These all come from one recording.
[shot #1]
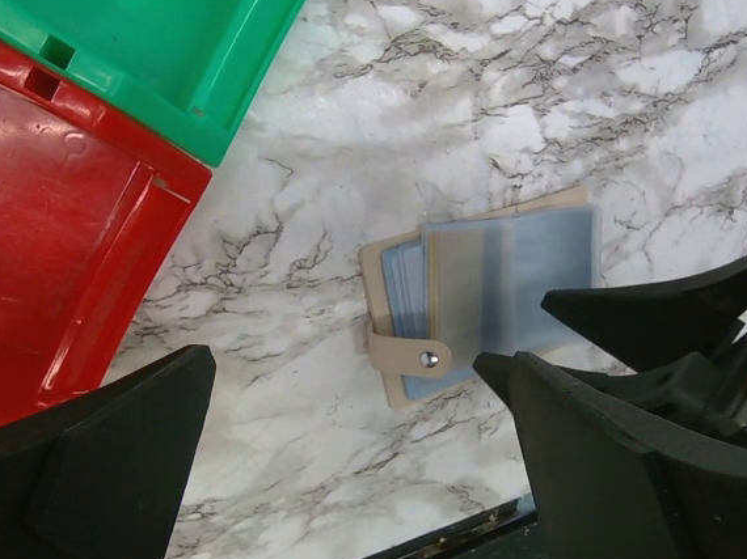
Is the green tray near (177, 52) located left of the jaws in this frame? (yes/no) yes
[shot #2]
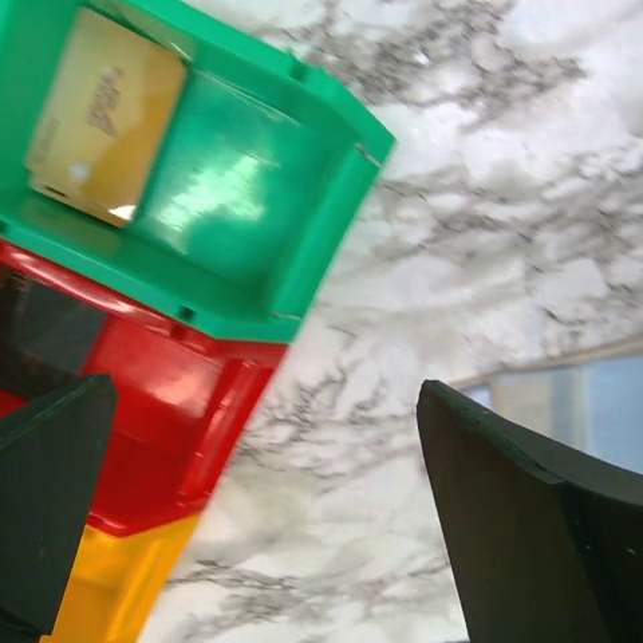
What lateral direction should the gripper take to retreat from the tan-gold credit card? right
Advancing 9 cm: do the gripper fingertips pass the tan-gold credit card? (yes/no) no
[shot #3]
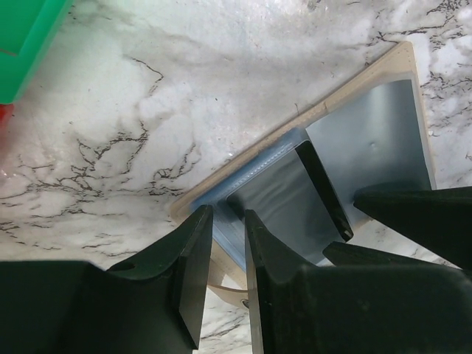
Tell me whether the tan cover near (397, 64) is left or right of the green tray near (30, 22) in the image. right
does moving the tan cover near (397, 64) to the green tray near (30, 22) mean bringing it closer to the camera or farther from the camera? closer
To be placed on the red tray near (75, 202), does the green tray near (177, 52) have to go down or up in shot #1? down
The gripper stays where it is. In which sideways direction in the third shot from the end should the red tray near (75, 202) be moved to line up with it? right
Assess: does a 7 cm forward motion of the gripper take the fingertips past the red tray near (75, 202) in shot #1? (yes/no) no
